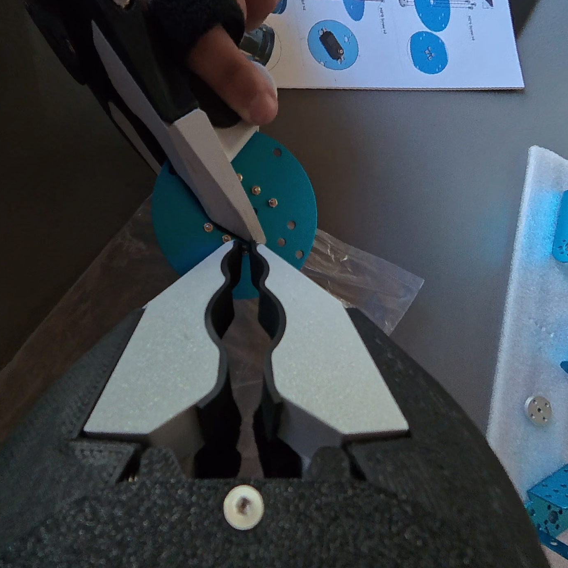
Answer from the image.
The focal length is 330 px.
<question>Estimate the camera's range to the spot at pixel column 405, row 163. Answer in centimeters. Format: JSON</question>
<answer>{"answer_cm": 25.6}</answer>
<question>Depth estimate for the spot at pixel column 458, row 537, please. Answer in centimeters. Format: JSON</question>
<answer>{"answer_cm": 5.0}</answer>
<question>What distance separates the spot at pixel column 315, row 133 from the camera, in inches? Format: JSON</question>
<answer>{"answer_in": 9.3}</answer>
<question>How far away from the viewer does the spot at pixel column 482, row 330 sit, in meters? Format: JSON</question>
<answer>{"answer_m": 0.260}</answer>
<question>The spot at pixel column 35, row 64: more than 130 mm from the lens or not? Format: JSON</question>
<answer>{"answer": true}</answer>
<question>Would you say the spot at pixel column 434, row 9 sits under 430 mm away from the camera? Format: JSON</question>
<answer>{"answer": true}</answer>
